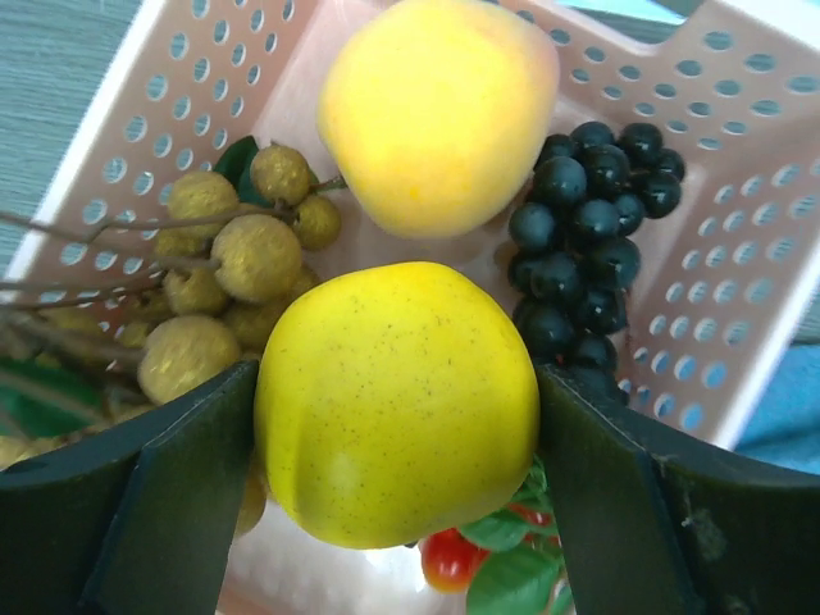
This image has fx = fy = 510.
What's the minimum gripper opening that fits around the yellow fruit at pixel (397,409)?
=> 2.8 inches.
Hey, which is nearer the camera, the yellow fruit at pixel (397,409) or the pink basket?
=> The yellow fruit.
